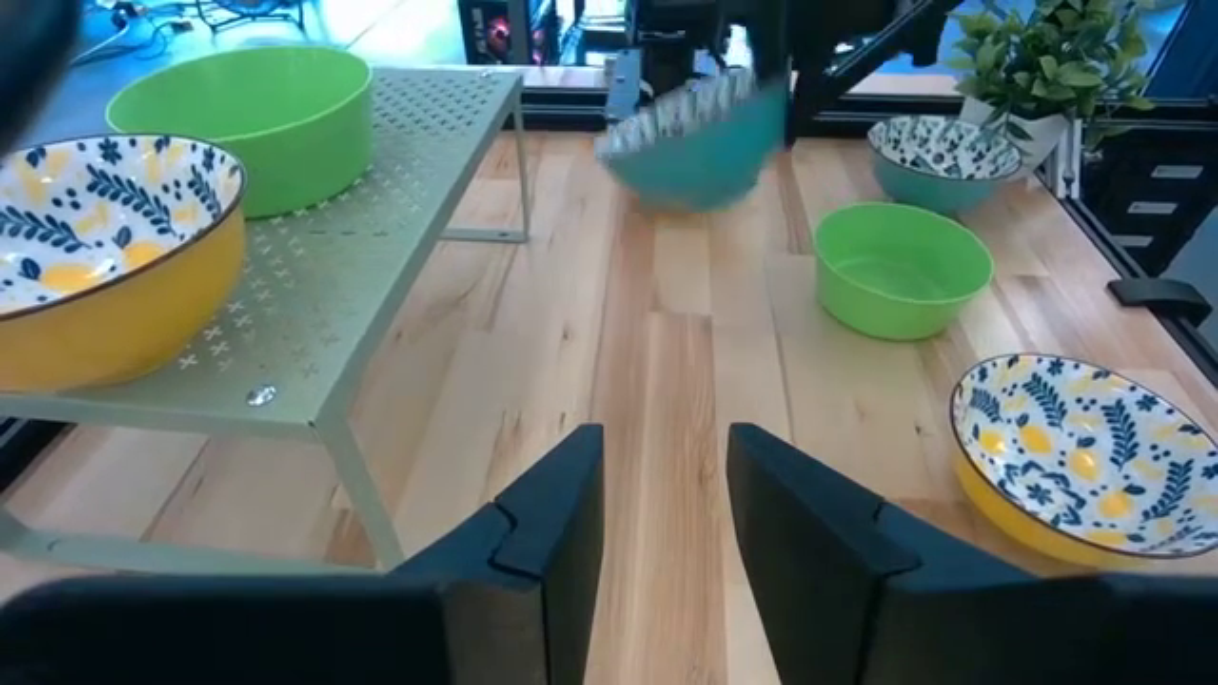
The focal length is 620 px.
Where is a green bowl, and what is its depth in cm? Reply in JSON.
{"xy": [903, 259], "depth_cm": 47.0}
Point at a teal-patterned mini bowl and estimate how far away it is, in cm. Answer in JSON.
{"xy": [705, 177], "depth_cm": 34.5}
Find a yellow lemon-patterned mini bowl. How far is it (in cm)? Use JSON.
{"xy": [1085, 459], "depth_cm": 33.5}
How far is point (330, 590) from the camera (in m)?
0.035
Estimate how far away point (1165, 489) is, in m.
0.302
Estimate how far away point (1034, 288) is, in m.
0.466
